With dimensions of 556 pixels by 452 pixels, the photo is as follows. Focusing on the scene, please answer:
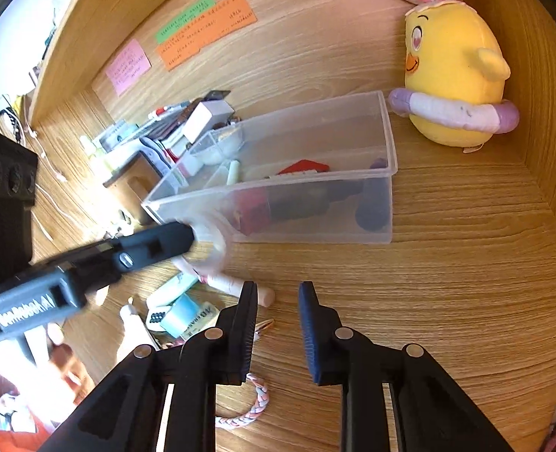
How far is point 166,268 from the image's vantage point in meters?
0.27

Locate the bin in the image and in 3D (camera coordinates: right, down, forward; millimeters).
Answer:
[318, 208], at (29, -13, 166)

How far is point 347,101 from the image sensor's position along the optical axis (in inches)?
9.28

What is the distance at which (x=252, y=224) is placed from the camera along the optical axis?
0.688 ft

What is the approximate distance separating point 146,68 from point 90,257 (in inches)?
19.15

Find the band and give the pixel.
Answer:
[250, 408]

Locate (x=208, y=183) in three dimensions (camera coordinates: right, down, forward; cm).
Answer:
(-10.3, -6.4, 33.4)

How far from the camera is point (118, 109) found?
449 millimetres

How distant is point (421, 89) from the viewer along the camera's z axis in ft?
0.56

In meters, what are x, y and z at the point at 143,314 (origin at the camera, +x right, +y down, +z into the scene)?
(-0.160, 0.104, 0.230)

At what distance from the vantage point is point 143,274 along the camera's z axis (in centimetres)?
28.5

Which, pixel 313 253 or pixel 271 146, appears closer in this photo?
pixel 313 253

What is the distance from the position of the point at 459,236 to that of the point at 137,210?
1.452ft

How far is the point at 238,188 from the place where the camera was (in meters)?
0.17

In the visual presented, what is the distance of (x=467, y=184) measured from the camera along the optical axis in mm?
172

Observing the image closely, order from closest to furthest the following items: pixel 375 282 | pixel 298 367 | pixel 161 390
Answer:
pixel 161 390 → pixel 298 367 → pixel 375 282

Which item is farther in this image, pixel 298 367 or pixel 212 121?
pixel 212 121

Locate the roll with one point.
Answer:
[212,246]

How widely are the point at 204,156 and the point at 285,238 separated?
7.87 inches

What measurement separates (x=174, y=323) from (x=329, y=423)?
138 mm
